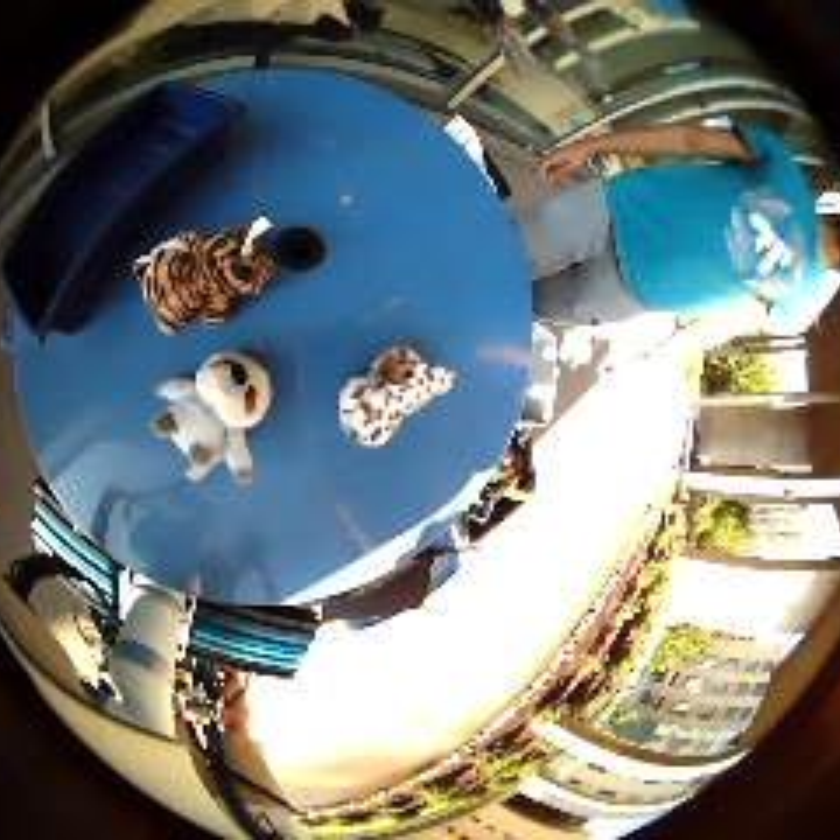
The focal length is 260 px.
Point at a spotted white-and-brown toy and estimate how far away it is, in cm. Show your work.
Location: (393, 393)
Edge pixels: (348, 432), (426, 362)
Apparent span = sqrt((426 - 348)^2 + (432 - 362)^2) = 105 px
True span ≈ 13.5 cm
Distance = focal length * true span / apparent span = 260 * 13.5 / 105 = 33.4 cm
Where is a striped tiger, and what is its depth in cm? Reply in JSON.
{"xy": [201, 274], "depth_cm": 22.4}
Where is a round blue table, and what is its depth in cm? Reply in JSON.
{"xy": [411, 229], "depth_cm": 43.7}
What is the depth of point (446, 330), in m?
0.47
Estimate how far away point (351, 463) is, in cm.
37.8
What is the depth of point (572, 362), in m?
2.23
